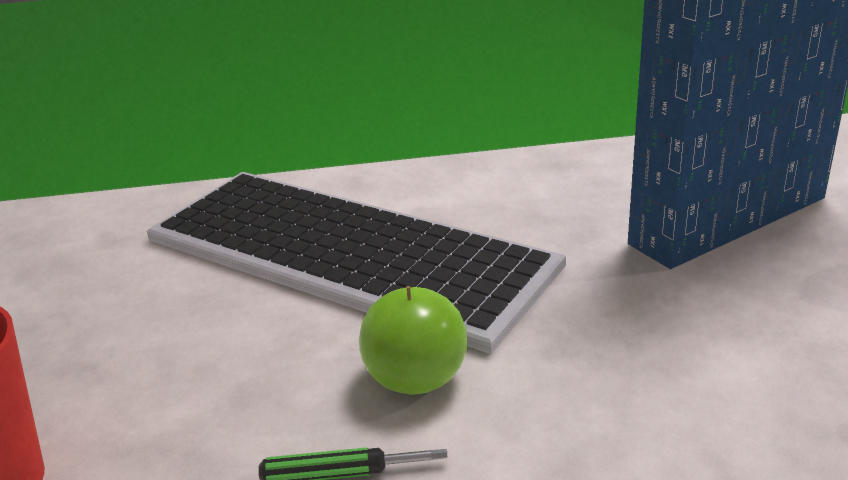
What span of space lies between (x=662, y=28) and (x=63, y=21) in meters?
4.52

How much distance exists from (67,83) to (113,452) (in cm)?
349.2

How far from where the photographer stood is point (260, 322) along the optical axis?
2.218ft

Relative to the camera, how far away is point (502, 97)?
3.25 m

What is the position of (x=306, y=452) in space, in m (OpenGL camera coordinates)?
(-0.076, -0.137, -0.552)

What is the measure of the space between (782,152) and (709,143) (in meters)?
0.10

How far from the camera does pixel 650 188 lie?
69.0 cm

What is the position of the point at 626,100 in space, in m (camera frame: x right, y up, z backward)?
(0.742, 0.511, -3.147)

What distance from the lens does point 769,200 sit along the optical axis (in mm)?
736

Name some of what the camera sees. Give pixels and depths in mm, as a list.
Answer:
- keyboard [361, 252]: 723 mm

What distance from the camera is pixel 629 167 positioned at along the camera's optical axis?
86.0 cm

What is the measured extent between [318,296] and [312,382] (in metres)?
0.10

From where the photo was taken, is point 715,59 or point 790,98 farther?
point 790,98

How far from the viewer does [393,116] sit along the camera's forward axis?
3.16m

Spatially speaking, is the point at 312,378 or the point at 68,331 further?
the point at 68,331

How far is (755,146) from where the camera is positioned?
0.69 m

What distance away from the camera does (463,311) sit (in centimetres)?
64.3

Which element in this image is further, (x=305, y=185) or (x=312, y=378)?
(x=305, y=185)
